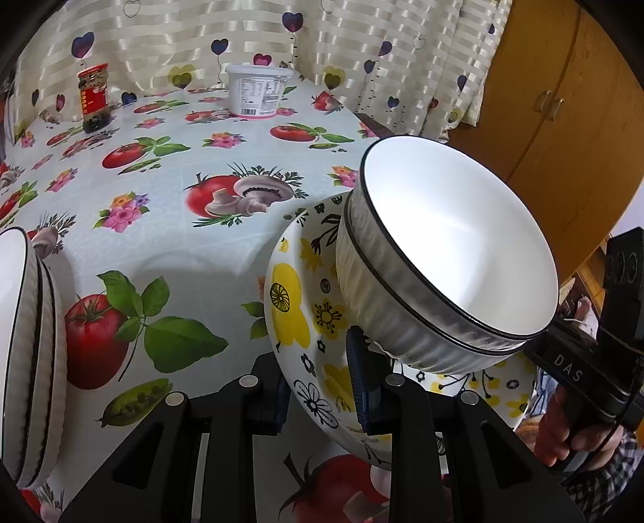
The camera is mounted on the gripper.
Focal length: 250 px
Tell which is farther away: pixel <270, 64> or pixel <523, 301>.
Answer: pixel <270, 64>
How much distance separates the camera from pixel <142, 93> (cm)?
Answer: 36.8
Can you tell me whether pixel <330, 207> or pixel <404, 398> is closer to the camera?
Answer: pixel <404, 398>
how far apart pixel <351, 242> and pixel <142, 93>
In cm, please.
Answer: 67.5
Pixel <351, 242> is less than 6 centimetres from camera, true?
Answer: no
